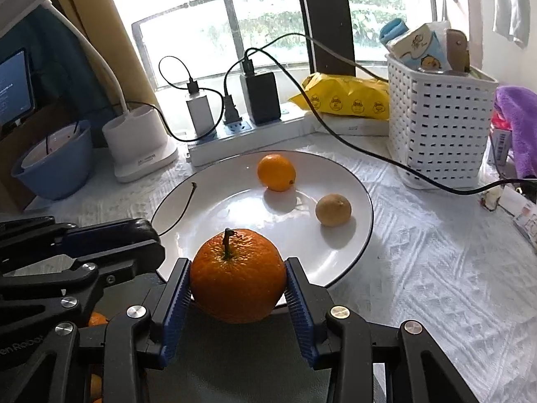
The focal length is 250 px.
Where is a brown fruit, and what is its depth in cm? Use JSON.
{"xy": [332, 209], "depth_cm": 18.1}
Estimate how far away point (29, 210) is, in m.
0.339
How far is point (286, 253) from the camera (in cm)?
18.3
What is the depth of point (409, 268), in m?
0.148
